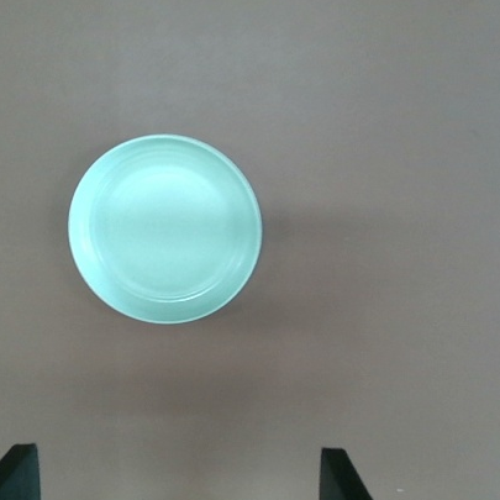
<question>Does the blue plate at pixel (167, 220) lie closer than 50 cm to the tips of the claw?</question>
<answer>yes</answer>
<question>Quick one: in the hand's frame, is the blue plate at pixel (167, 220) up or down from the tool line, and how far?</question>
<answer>up by 8.6 cm</answer>
